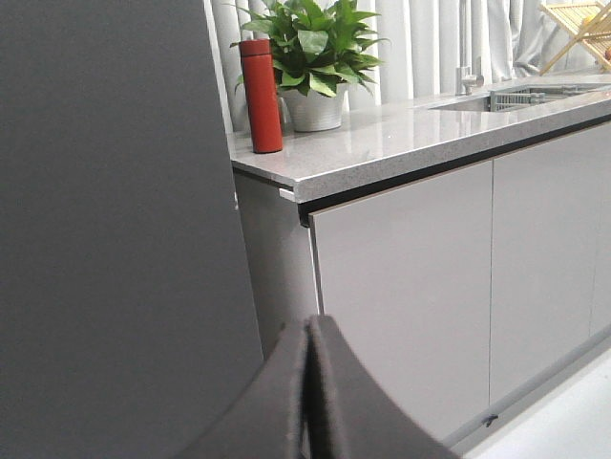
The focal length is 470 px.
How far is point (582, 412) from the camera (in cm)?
134.3
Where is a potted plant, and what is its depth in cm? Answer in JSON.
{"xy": [310, 57], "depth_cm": 109.3}
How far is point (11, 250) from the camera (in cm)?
51.0
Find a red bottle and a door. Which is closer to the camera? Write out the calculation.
Red bottle: pixel (262, 97), depth ≈ 99.2 cm
Door: pixel (104, 239), depth ≈ 56.3 cm
Comparison: 56.3 < 99.2
Closer: door
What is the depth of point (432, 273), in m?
1.043
